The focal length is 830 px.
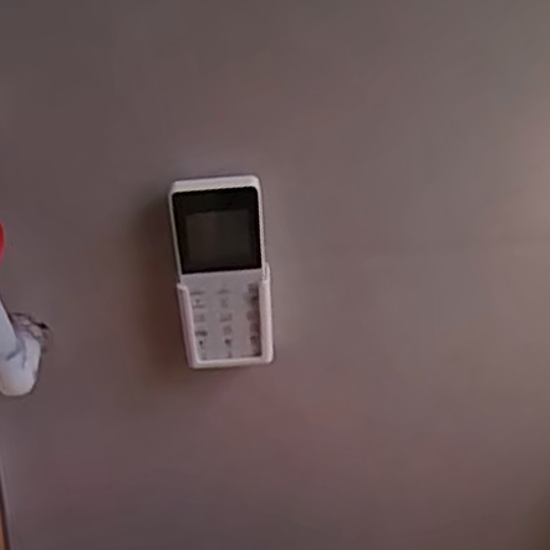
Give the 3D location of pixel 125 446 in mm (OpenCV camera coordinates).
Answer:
(-117, 133, 640)

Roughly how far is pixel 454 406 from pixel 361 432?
74 millimetres

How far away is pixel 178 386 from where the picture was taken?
2.009ft

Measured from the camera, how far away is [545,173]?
525 mm

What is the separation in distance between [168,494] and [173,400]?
0.098 meters

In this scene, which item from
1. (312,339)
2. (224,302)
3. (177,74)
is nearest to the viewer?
(177,74)

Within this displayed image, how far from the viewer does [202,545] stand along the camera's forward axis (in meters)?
0.698

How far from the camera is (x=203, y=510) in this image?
683mm

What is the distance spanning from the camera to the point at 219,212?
48.7 centimetres

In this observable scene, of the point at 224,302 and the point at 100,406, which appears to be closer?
the point at 224,302

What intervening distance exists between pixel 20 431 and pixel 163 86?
290 millimetres

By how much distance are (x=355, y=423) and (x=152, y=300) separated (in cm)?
20.3

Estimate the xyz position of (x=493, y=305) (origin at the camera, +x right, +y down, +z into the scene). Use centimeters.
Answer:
(15.3, 2.1, 59.3)

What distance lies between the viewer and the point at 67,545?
67.9cm

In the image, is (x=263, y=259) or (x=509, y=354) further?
(x=509, y=354)

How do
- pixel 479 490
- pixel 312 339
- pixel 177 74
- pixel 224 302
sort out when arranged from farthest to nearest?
pixel 479 490 → pixel 312 339 → pixel 224 302 → pixel 177 74

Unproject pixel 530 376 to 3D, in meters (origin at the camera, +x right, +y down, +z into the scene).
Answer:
(0.191, 0.076, 0.636)

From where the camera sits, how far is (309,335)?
592 mm

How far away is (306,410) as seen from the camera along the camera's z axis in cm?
64.1

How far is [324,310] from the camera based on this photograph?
1.897 feet

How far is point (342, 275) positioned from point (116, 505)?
0.280 meters

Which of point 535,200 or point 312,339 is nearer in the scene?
point 535,200

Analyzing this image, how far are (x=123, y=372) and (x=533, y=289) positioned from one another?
295 millimetres
